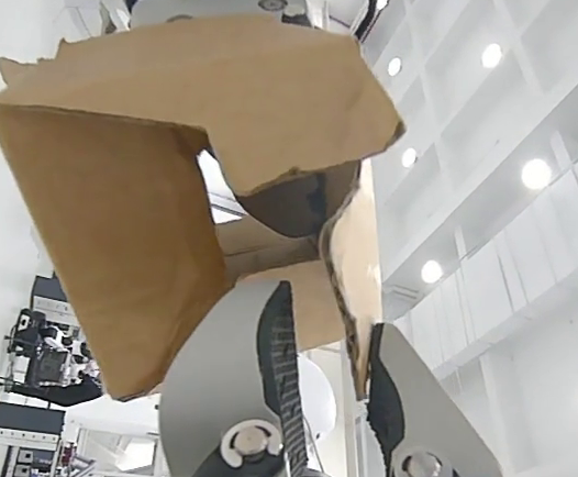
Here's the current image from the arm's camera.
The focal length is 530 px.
Q1. Length of the straight line joining the carton seen at (117, 240) and pixel (231, 107)? Report lengths in inches.
A1. 1.7

Q2. What distance is the carton seen at (117, 240) from the camera at? Report lengths in inches.
A2. 5.3

Q3. How far into the scene is pixel (110, 252), counting from the camera? Report lengths in inches.
A3. 5.3

Q4. Estimate depth: pixel (168, 265). Report lengths in inches.
A4. 5.5

Q5. Camera distance of pixel (515, 423)? Report lengths in inches.
A5. 211.7

Q6. please estimate depth for pixel (462, 324)
Report lengths in inches.
A6. 232.3

Q7. Estimate the camera's range to pixel (106, 253). Report lengths in inches.
A7. 5.3

Q8. Find the distance between pixel (231, 107) and the camera. Report lengths in inches.
A8. 4.7

